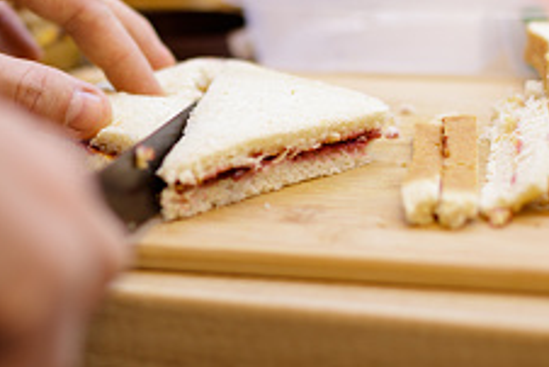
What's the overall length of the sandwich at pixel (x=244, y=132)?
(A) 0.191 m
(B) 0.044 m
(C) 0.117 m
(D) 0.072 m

C

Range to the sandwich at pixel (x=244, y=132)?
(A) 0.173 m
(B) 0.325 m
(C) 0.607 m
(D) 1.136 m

C

